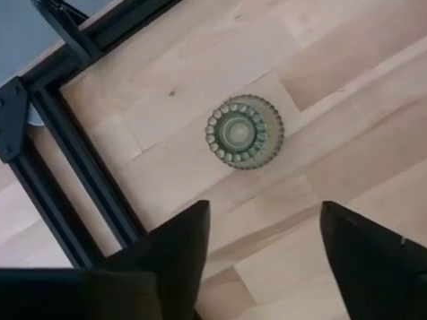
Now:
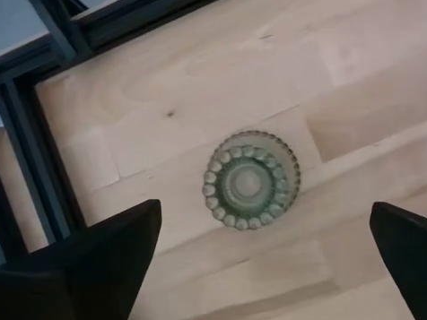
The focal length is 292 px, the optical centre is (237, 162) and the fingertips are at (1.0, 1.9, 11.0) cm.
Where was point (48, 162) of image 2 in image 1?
[85, 148]
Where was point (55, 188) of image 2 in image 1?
[94, 167]
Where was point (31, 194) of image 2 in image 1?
[79, 177]
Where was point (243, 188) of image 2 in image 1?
[236, 137]
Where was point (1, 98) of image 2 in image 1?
[38, 102]
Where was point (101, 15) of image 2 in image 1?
[103, 22]
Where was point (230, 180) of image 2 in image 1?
[226, 131]
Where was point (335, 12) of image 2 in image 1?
out of view
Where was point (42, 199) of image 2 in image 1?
[88, 180]
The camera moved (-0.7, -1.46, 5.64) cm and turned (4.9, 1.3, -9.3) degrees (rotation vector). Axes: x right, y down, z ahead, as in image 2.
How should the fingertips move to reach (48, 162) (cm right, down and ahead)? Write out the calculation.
Same point in image 1: (85, 148)
Lens distortion: small
Without the rotation = (85, 148) rotated by (-4.9, -1.3, 9.3) degrees = (79, 148)
Disparity in x = 79 - 48 = 31 px
Pixels from centre = 79 - 237 = -158 px
Depth = (focal length × move right - pixels from centre × move ahead) / disparity = (292 × (-0.7) - (-158) × 5.64) / 31 = (-204.4 - (-891.12)) / 31 = 686.72 / 31 = 22.2 cm
Right of the camera ≈ -14.6 cm
Down from the camera ≈ 0.0 cm
From the fingertips = (right, down, depth) - fingertips = (-14.6, 0.0, 22.2) - (1.0, 1.9, 11.0) = (-15.6, -1.9, 11.2) cm
Would closing now pinch that exact spot? no
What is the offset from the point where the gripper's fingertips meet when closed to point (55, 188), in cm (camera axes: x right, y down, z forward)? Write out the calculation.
Same point in image 1: (94, 167)
Lens distortion: small
Without the rotation = (94, 167) rotated by (-4.9, -1.3, 9.3) degrees = (85, 168)
Disparity in x = 85 - 55 = 30 px
Pixels from centre = 85 - 237 = -152 px
Depth = (focal length × move right - pixels from centre × move ahead) / disparity = (292 × (-0.7) - (-152) × 5.64) / 30 = (-204.4 - (-857.28)) / 30 = 652.88 / 30 = 21.8 cm
Right of the camera ≈ -13.8 cm
Down from the camera ≈ 2.0 cm
From the fingertips = (right, down, depth) - fingertips = (-13.8, 2.0, 21.8) - (1.0, 1.9, 11.0) = (-14.8, 0.1, 10.8) cm
Would closing now pinch that exact spot? no
